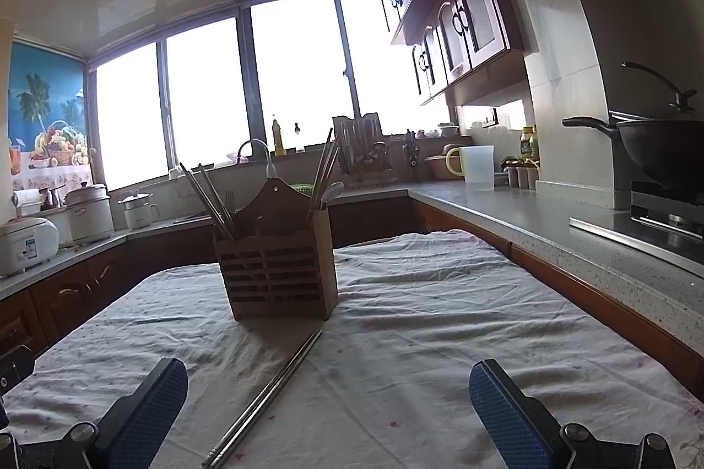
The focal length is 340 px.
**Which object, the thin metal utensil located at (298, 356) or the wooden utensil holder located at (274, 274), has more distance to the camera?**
The wooden utensil holder is further.

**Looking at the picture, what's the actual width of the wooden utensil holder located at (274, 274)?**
Something like 14.7cm.

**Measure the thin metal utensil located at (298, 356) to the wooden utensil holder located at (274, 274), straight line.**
11.9cm

